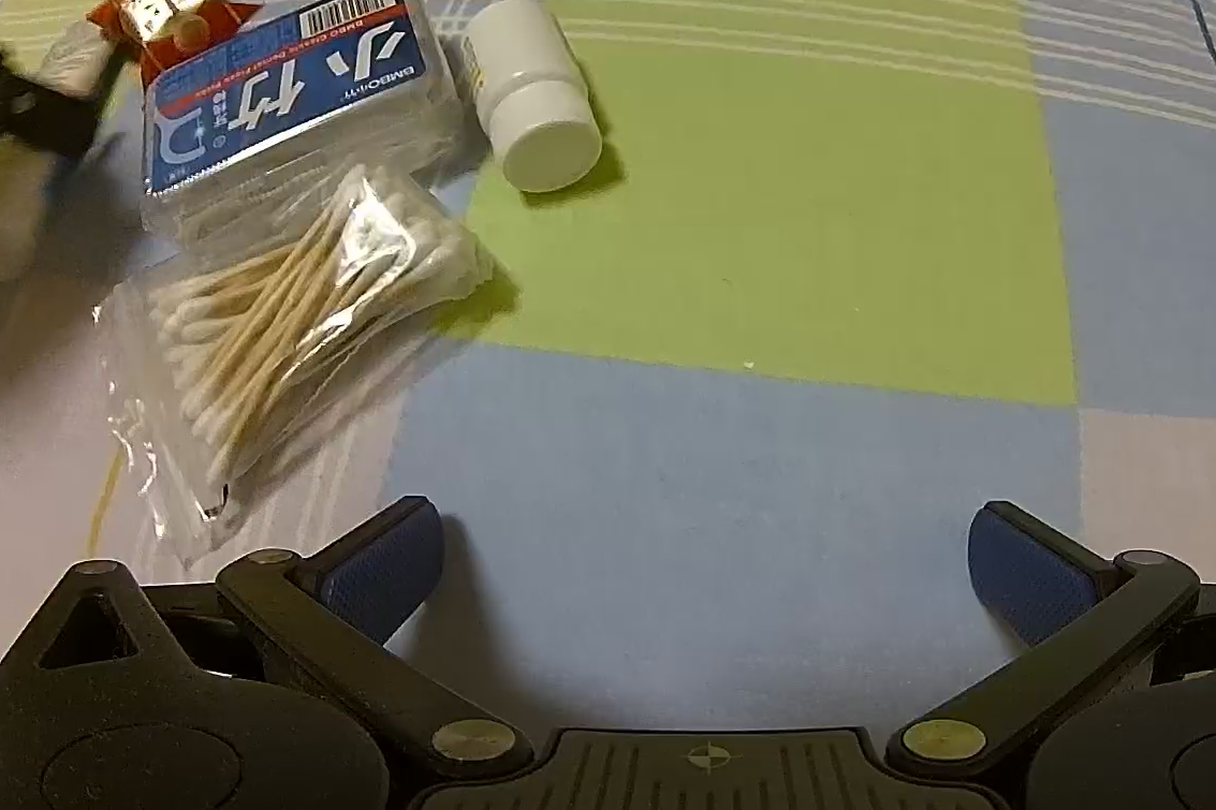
If a person described the white bottle seen at (527, 85) as being to the left of the red snack packet seen at (158, 12) here, did they get it right? no
Would it be false to say the white bottle seen at (527, 85) is to the right of the red snack packet seen at (158, 12) from the camera's view? no
